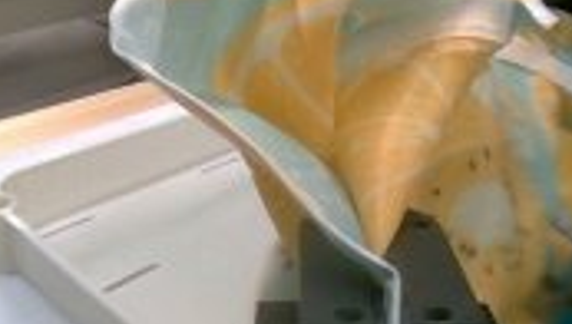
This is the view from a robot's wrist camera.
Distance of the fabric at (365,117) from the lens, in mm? Roughly 110mm from the viewpoint.
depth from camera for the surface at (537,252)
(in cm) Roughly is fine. Somewhere near 14cm.
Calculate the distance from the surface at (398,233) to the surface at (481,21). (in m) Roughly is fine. roughly 0.04m
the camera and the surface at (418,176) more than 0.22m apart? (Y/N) N
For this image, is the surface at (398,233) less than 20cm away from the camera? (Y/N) Y
